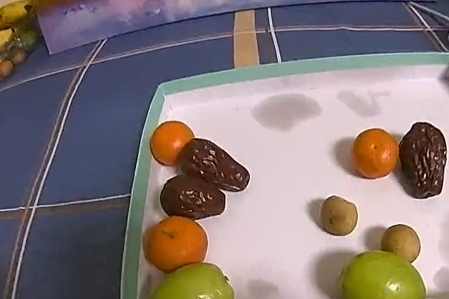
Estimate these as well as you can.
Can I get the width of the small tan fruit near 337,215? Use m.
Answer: Somewhere near 0.024 m.
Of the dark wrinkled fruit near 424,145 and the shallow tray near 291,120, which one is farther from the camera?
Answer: The shallow tray is further.
